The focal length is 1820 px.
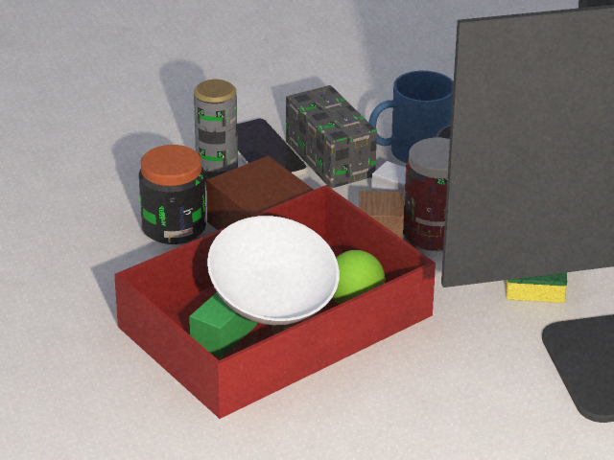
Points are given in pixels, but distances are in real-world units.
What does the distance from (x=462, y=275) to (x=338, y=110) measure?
498 mm

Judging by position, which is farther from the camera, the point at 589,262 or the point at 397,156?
the point at 397,156

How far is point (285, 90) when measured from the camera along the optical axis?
8.228 ft

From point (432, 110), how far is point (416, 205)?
0.189 m

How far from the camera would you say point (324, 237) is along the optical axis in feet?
7.268

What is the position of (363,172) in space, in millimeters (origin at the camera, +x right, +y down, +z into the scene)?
(71, -73, 2318)

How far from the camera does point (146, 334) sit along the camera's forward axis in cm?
201.7

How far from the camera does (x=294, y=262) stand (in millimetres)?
2068

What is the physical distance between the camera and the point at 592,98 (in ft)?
5.891

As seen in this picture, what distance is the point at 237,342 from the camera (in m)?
2.043

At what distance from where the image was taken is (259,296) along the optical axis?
203.8 cm

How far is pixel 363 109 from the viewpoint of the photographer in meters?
2.467

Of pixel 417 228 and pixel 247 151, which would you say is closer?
pixel 417 228

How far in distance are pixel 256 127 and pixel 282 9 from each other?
13.80 inches

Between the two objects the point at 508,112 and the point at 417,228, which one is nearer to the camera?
the point at 508,112

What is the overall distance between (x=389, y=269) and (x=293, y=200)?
0.462 ft

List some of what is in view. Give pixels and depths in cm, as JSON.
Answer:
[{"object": "box", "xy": [218, 326], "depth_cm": 199.9}, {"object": "jar", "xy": [172, 194], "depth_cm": 215.7}]

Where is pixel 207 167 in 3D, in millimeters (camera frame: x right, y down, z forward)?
(-125, -79, 2286)
